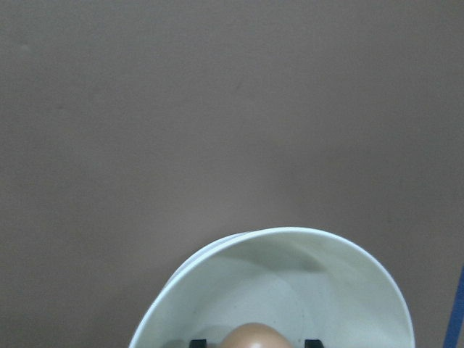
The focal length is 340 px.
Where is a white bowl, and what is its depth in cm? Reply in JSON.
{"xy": [305, 282], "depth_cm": 17.7}
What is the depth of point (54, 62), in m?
0.145
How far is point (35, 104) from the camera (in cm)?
14.4
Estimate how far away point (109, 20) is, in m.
0.149
